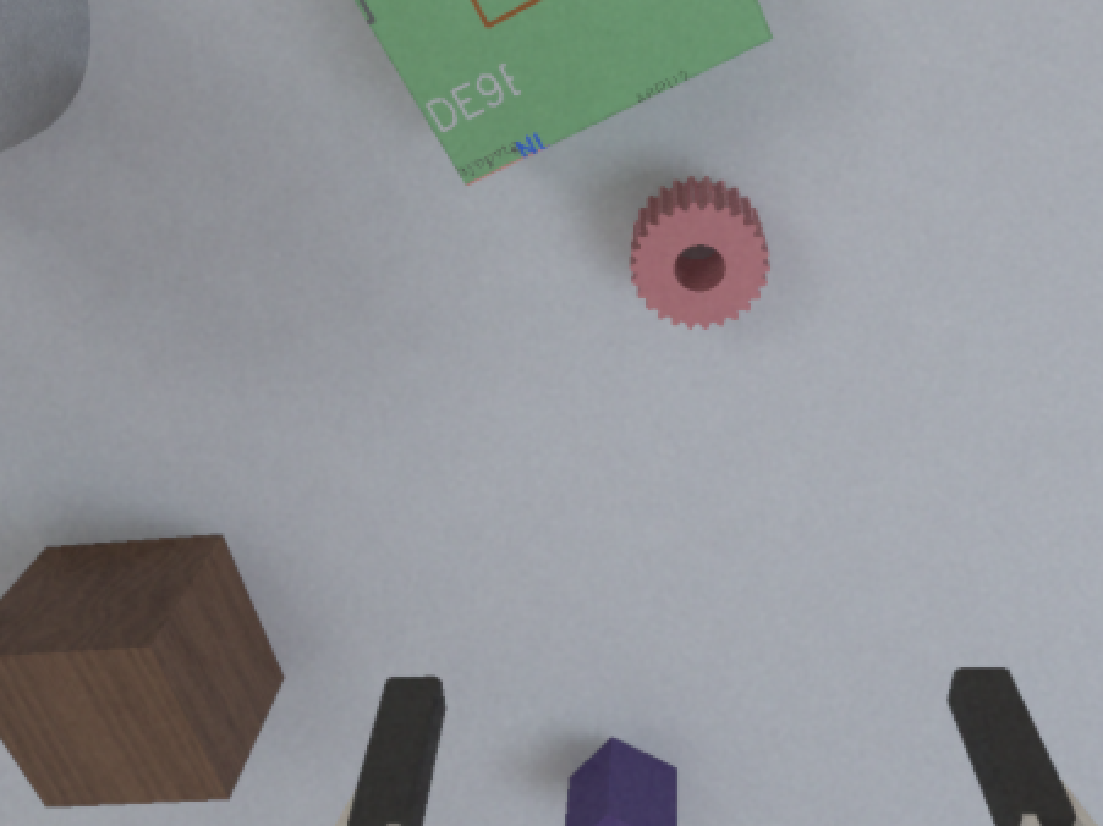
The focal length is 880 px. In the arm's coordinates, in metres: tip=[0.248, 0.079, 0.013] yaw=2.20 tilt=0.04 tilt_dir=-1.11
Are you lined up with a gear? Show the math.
Gear: pixel (698, 277)
Where the gripper would land: (682, 339)
Error right in the picture: about 0.003 m
Error up in the picture: about 0.023 m
Picture right, in the arm's axes = (cos(yaw), sin(yaw)) = (cos(2.20), sin(2.20)) = (-0.589, 0.808)
Picture up, in the arm's axes = (-sin(yaw), cos(yaw)) = (-0.808, -0.589)
Move = error right * picture right + error up * picture up = 0.003 * (-0.589, 0.808) + 0.023 * (-0.808, -0.589) = (-0.020, -0.011) m
Target = tip + move = (0.248, 0.079) + (-0.020, -0.011) = (0.228, 0.068) m
Length of the move = sqrt((-0.020)^2 + (-0.011)^2) = 0.023 m
Lined up (within 0.02 m)? 0.023 >= 0.02, so no
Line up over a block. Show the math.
Block: pixel (622, 812)
Where the gripper would land: (682, 339)
Error right in the picture: about -0.019 m
Error up in the picture: about -0.165 m
Picture right, in the arm's axes = (cos(yaw), sin(yaw)) = (cos(2.20), sin(2.20)) = (-0.589, 0.808)
Picture up, in the arm's axes = (-sin(yaw), cos(yaw)) = (-0.808, -0.589)
Move = error right * picture right + error up * picture up = -0.019 * (-0.589, 0.808) + (-0.165) * (-0.808, -0.589) = (0.145, 0.082) m
Target = tip + move = (0.248, 0.079) + (0.145, 0.082) = (0.393, 0.161) m
Length of the move = sqrt(0.145^2 + 0.082^2) = 0.167 m
Lined up already (within 0.02 m)? 0.167 >= 0.02, so no
